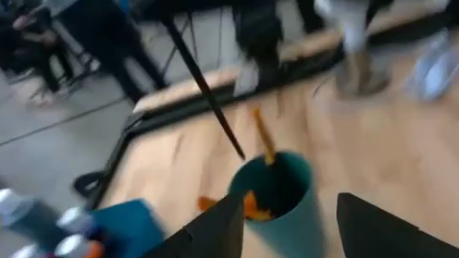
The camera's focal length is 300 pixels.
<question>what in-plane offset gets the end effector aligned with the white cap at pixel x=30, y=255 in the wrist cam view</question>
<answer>30.7 centimetres to the left, 19.7 centimetres down</answer>
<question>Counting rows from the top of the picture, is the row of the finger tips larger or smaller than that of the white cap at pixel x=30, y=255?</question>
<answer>smaller</answer>
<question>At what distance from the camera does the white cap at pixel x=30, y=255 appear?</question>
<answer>37.7 centimetres</answer>
